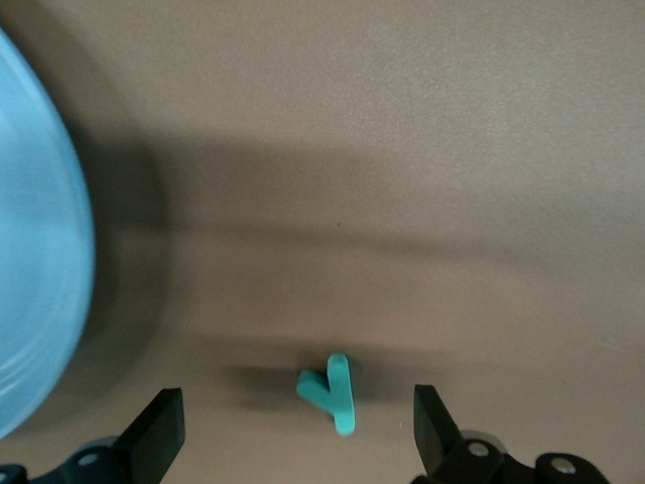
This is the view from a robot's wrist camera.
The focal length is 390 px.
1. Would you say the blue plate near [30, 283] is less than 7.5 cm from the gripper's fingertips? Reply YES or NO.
NO
